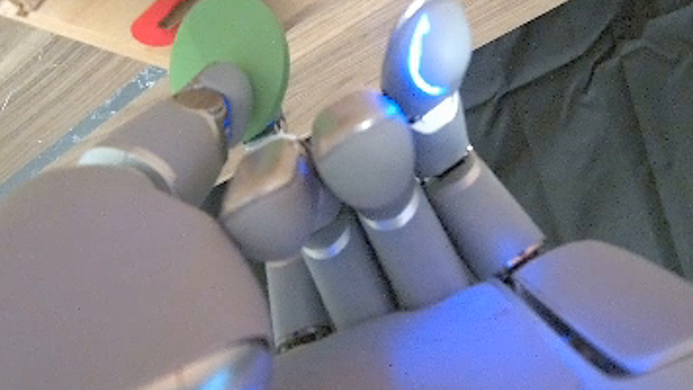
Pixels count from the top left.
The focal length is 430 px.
The depth of the spot at (516, 92) is 20.2 inches.
The depth of the spot at (565, 100) is 19.4 inches.
The depth of the spot at (36, 158) is 15.4 inches.
The depth of the spot at (672, 135) is 17.7 inches.
The depth of the spot at (674, 71) is 17.7 inches.
